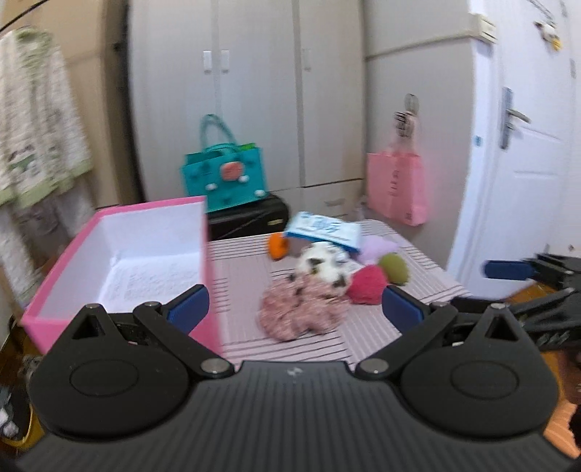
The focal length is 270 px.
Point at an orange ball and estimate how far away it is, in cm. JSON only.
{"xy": [277, 241], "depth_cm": 45.8}
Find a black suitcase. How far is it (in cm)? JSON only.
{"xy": [267, 215], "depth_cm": 101.5}
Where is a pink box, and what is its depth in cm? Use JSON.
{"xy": [134, 254], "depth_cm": 44.2}
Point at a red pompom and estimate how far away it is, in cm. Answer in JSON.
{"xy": [368, 282], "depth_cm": 34.9}
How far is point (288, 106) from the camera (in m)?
1.098
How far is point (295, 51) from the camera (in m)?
1.002
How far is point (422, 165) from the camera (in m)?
0.907
